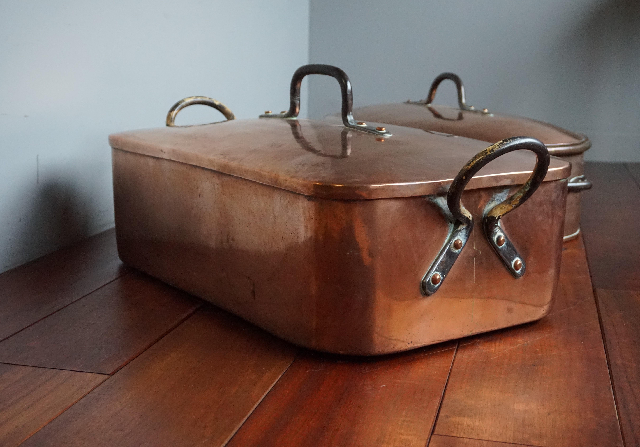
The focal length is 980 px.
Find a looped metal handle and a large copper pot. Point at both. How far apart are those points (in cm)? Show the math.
Looped metal handle: at (491, 215), depth ~ 93.7 cm
Large copper pot: at (343, 225), depth ~ 89.2 cm
Offset across the image ~ 14.3 cm
Depth offset = 93.7 - 89.2 = 4.5 cm
Straight-line distance = sqrt(offset across the image**2 + depth offset**2) = sqrt(14.3**2 + 4.5**2) = 15.0 cm
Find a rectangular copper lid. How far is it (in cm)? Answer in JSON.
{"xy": [333, 156], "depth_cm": 95.6}
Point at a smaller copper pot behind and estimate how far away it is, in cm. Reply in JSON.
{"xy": [489, 132], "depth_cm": 133.0}
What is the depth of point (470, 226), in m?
0.931
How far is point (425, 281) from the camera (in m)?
0.920
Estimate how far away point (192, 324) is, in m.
1.016
